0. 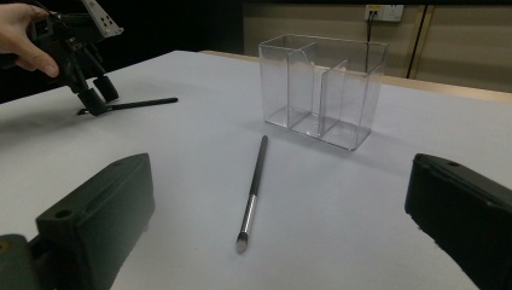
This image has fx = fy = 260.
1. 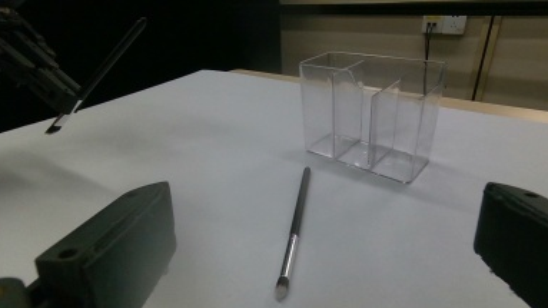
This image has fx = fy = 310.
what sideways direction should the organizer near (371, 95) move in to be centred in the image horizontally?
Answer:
Left.
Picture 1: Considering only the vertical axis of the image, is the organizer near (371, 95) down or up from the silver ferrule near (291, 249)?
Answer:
Up.
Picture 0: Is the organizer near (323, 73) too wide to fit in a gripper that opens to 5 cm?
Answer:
Yes.
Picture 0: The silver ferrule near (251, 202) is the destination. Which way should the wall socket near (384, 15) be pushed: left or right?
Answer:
Left.
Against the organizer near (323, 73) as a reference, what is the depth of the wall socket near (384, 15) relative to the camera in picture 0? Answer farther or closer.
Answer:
Farther.
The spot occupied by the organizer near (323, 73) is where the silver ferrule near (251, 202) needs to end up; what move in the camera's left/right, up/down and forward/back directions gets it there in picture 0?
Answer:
7.0 cm to the right, then 12.1 cm up, then 3.4 cm forward.
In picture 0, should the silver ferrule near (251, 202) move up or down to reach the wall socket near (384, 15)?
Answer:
Up.
